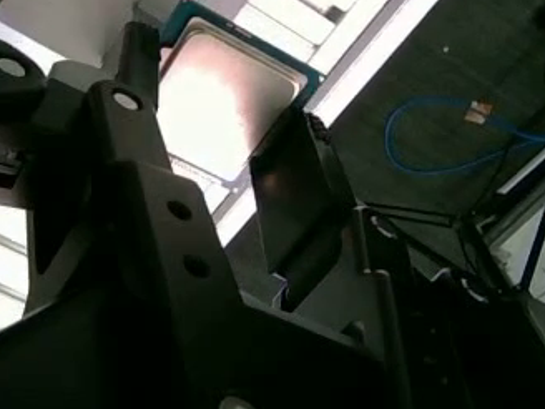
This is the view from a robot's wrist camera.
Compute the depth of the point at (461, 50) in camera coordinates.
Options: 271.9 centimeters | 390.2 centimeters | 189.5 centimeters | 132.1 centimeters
132.1 centimeters
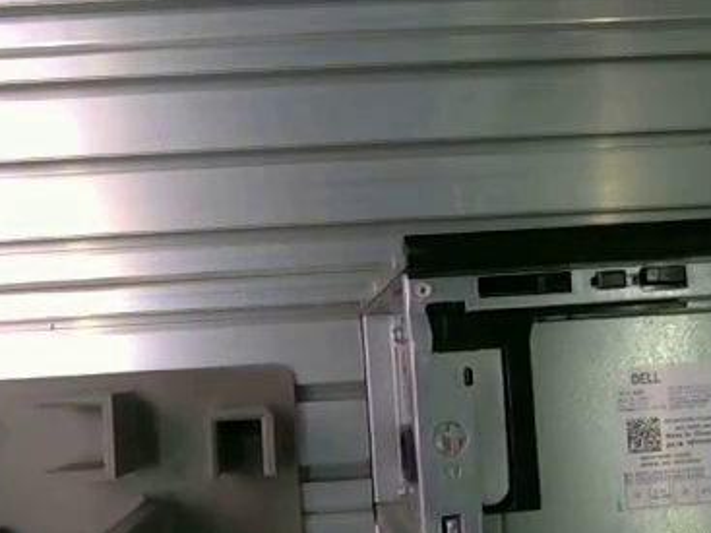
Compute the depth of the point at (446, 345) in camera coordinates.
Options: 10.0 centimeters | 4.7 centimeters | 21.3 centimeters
21.3 centimeters
